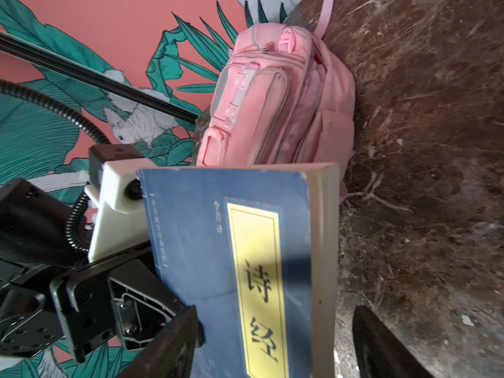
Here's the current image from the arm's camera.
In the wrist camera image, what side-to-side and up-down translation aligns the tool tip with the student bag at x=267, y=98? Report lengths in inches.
0.1 inches to the left and 2.8 inches up
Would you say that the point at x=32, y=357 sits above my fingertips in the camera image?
no
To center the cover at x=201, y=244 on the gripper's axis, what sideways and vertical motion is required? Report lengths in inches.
1.4 inches to the left and 0.7 inches up
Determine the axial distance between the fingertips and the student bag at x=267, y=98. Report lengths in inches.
8.0 inches
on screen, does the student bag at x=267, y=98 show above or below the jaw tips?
above
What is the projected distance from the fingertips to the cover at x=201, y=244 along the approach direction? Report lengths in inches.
1.0 inches
